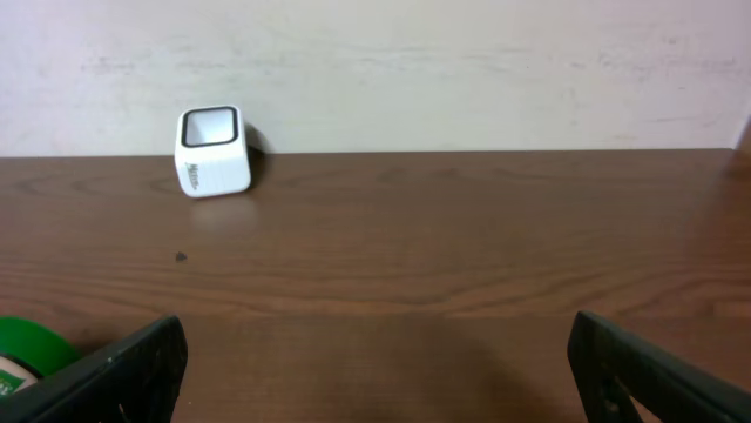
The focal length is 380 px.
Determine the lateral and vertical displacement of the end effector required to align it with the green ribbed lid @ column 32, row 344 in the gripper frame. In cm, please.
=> Left by 20.8 cm and down by 9.9 cm
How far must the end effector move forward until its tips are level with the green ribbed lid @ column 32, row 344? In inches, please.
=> 4.0 in
